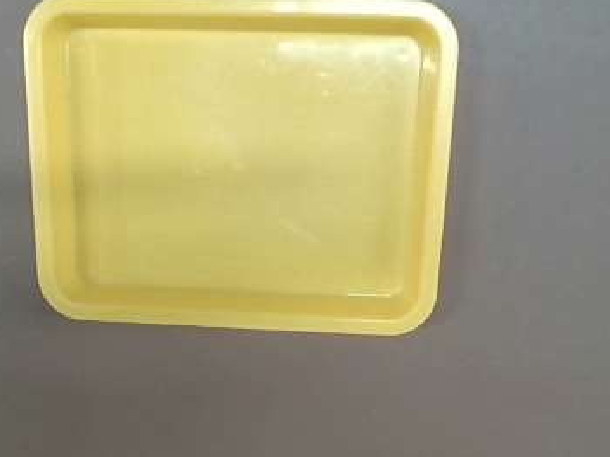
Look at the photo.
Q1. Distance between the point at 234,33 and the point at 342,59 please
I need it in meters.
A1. 0.087

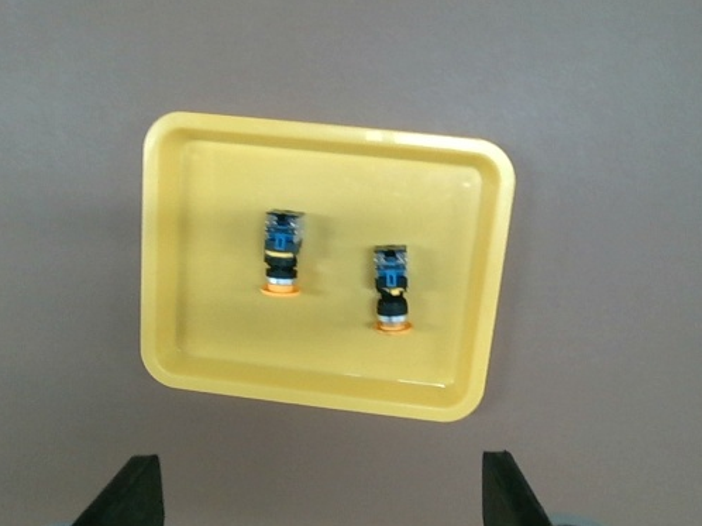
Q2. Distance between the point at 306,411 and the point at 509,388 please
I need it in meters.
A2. 0.204

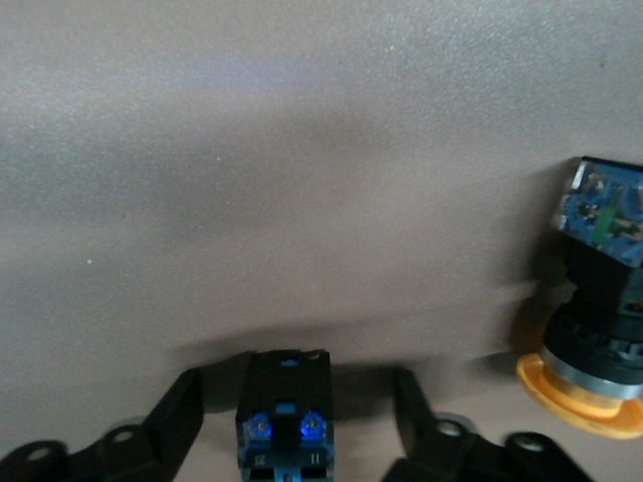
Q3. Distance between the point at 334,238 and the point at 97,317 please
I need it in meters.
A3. 0.088

